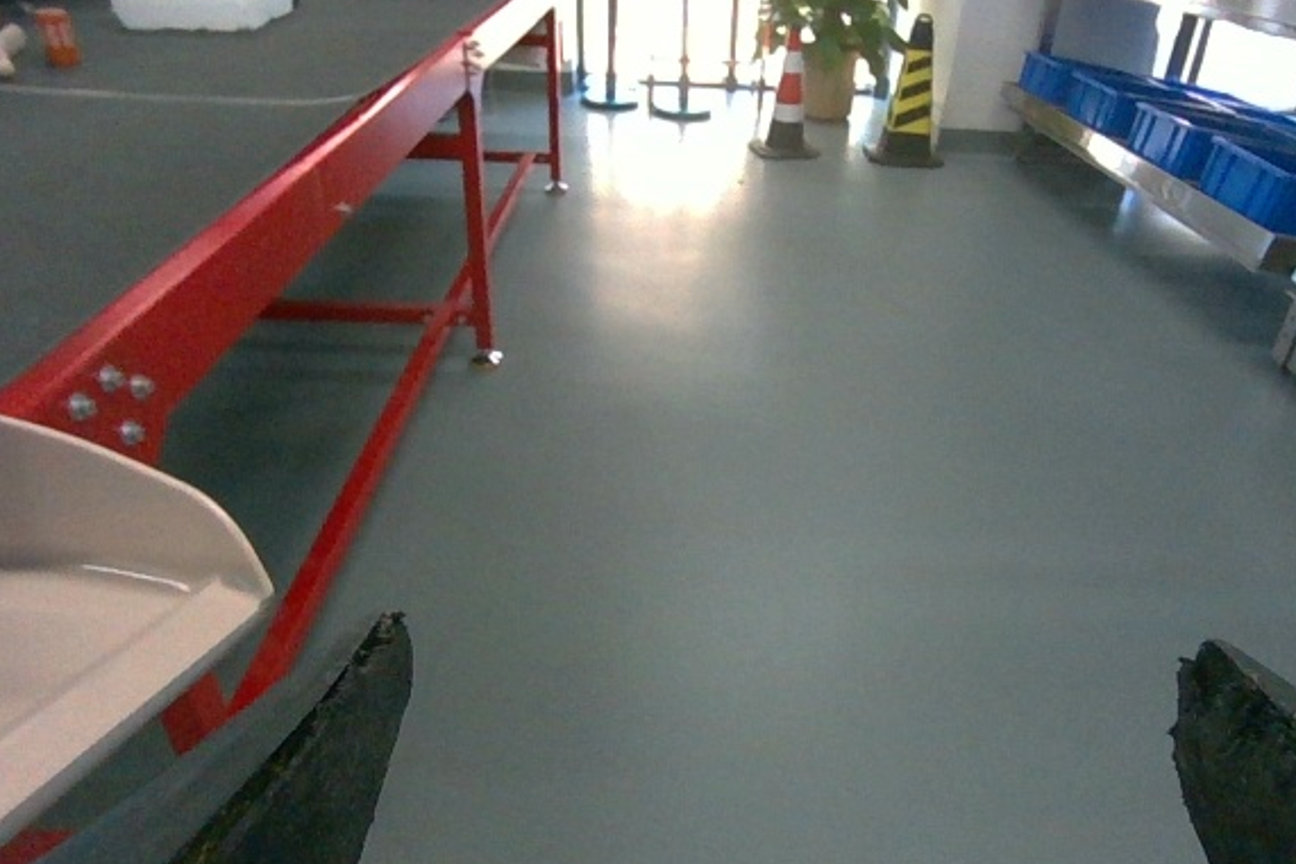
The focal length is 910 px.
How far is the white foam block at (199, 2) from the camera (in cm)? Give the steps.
Real size ~ 35.9 cm
Edge pixels: (110, 2), (293, 2)
Size in the image = 293 - 110 = 183 px
Distance from the camera = focal length * real size / size in the image = 910 * 35.9 / 183 = 178.5 cm
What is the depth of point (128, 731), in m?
0.247
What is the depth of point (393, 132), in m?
1.376
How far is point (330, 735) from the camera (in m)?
0.082
